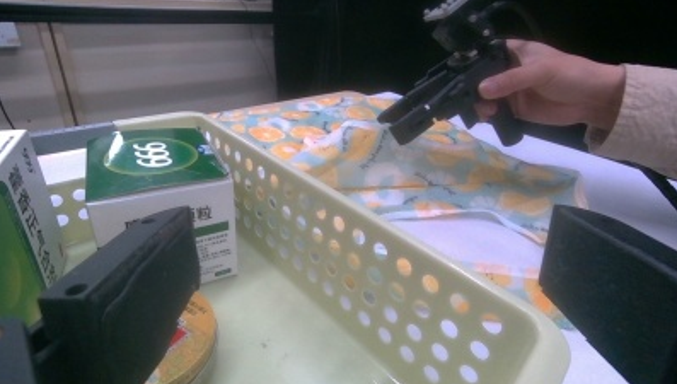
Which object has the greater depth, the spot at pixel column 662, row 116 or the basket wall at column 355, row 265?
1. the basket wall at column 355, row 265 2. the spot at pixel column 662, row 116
2.
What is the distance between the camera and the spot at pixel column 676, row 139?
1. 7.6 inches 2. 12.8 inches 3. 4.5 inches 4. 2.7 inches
2.
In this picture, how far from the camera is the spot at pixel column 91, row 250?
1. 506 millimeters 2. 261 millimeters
2.
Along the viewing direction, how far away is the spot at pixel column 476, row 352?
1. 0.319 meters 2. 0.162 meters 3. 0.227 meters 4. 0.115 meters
2.
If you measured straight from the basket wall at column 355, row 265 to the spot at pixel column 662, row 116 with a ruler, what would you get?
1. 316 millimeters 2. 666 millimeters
1.
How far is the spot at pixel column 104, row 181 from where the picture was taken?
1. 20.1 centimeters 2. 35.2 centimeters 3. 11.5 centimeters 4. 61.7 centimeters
1.
